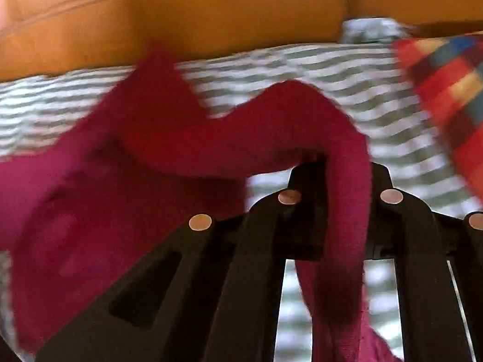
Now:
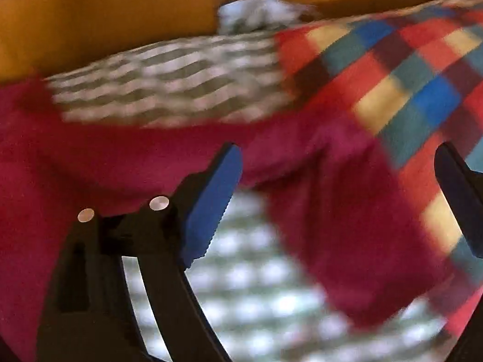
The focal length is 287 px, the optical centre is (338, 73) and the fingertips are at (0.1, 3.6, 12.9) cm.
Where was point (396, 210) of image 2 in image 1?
[477, 149]
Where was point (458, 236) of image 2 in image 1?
out of view
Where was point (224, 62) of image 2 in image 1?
[353, 59]
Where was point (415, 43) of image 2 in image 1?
out of view
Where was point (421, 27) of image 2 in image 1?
out of view
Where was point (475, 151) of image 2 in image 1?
out of view
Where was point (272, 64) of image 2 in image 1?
[390, 63]
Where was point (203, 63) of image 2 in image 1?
[337, 59]
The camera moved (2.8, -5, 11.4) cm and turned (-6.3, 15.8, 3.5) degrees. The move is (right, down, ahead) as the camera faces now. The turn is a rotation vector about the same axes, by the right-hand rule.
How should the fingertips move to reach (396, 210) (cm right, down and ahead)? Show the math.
Match in image 1: (477, 149)
Lens distortion: significant, but it mostly cancels in the depth
Corrected for the turn = (477, 149) rotated by (6.3, -15.8, -3.5) degrees = (390, 105)
Disparity in y = 105 - 210 = -105 px
Pixels from centre = 105 - 73 = 32 px
Depth = (focal length · move down - pixels from centre · move ahead) / disparity = (287 · (-5) - 32 · 11.4) / (-105) = (-1435 - 364.8) / (-105) = -1799.8 / (-105) = 17.1 cm
Right of the camera ≈ 3.8 cm
Down from the camera ≈ 9.1 cm
From the fingertips = (right, down, depth) - fingertips = (3.8, 9.1, 17.1) - (0.1, 3.6, 12.9) = (3.7, 5.5, 4.2) cm
Would closing now pinch that exact spot? no
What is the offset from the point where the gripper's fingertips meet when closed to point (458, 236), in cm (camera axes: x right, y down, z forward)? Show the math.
Match in image 1: out of view, so can't triangulate
Depth by eye ≈ 15.3 cm
Right of the camera ≈ 7.8 cm
Down from the camera ≈ 10.6 cm
From the fingertips = (right, down, depth) - fingertips = (7.8, 10.6, 15.3) - (0.1, 3.6, 12.9) = (7.7, 7.0, 2.4) cm
Would closing now pinch that exact spot? no
